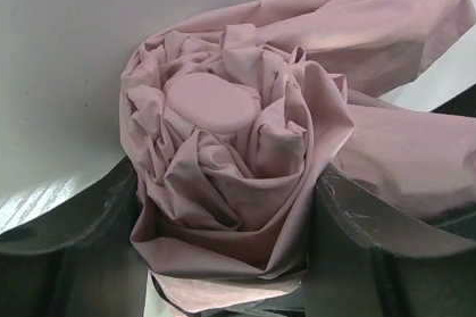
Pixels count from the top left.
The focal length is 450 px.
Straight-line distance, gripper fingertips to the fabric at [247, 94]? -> approx. 3.8 centimeters
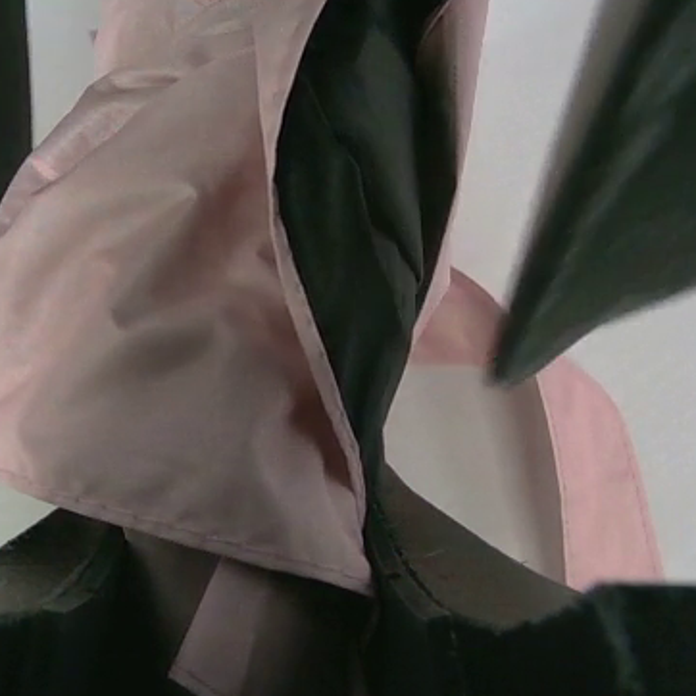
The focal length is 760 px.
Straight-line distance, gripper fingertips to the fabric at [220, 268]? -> approx. 6.7 centimeters
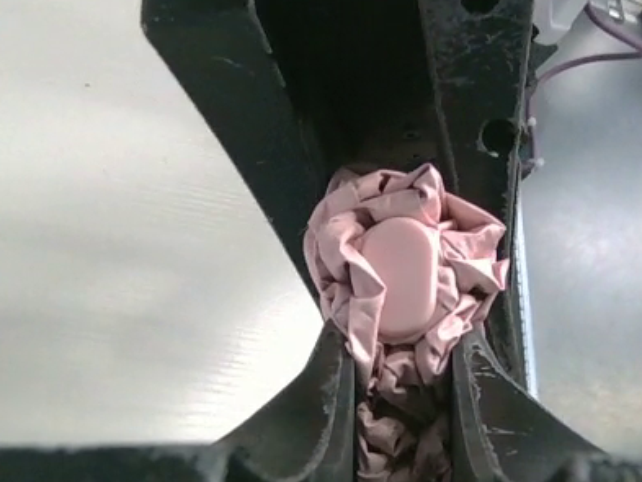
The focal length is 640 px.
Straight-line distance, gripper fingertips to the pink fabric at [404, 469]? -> approx. 3.4 centimeters
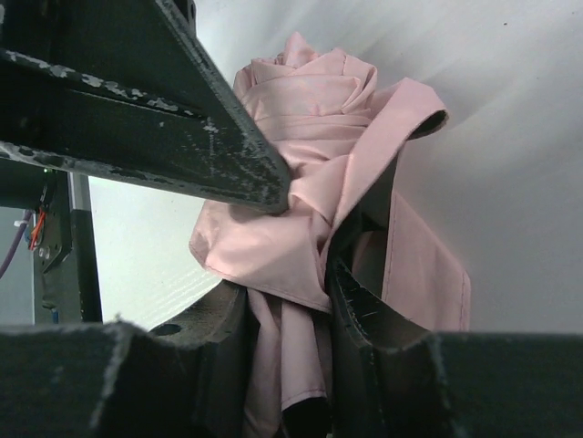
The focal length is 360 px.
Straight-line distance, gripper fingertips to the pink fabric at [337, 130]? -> approx. 5.8 centimeters
